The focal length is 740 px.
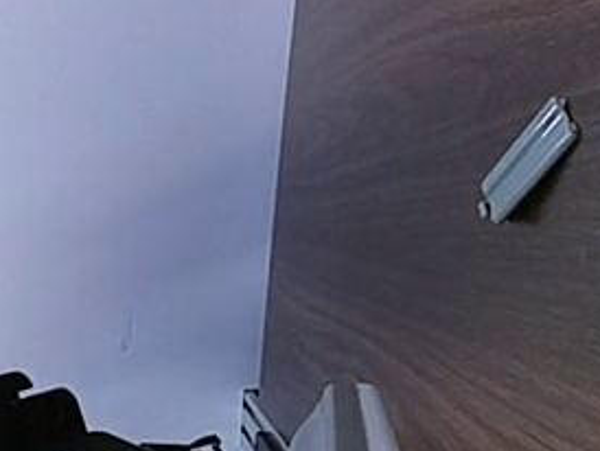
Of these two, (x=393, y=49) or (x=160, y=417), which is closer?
(x=393, y=49)

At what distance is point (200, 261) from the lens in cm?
79.8

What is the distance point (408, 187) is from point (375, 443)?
316mm

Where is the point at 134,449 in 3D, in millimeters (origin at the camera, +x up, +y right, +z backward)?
(-55, -41, -176)

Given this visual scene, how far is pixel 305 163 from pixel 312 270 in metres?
0.105

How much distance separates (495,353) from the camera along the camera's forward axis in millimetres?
308

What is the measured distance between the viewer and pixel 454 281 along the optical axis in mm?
354

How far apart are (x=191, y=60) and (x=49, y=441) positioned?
65.3 centimetres

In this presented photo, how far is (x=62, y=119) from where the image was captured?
2.495 ft

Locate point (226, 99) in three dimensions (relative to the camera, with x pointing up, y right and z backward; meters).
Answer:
(0.136, -0.079, -0.795)

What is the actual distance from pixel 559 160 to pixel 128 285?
590 mm

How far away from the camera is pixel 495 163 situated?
0.324 meters

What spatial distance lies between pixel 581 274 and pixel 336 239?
0.299 meters

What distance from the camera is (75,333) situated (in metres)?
0.774

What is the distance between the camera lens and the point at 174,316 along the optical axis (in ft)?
2.610

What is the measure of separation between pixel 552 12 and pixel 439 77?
11.1 centimetres

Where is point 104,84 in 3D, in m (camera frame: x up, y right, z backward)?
(0.151, -0.209, -0.768)

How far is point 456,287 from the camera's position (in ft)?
1.150

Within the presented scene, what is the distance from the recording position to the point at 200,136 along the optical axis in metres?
0.791
